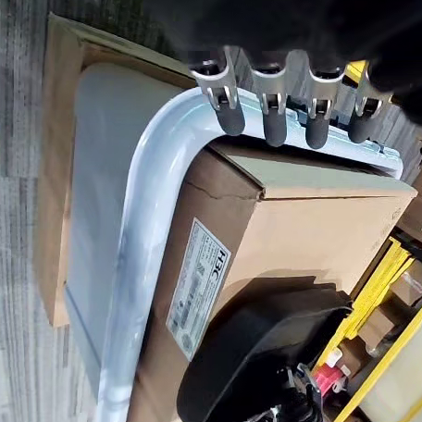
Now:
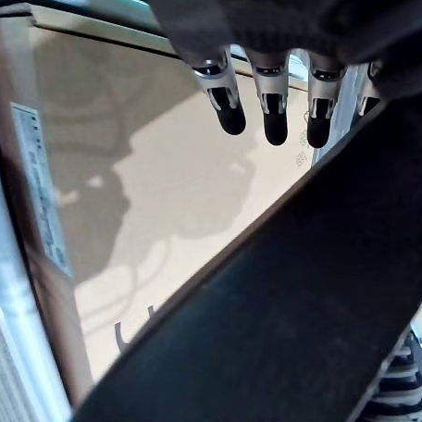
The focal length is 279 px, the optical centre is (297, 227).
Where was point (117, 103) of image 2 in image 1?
hidden
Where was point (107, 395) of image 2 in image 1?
on the gripper
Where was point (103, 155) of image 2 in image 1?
hidden
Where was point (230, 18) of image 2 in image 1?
on the gripper
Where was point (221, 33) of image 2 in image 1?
on the gripper
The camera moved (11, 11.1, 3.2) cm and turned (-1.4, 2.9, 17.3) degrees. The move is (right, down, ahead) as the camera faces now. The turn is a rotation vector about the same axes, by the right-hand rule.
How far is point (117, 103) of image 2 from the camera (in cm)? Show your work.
In image 1: hidden, so can't triangulate
Depth ≈ 22.4 cm
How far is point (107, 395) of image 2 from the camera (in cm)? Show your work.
In image 1: it moves with the camera, so can't triangulate
Depth ≈ 6.8 cm
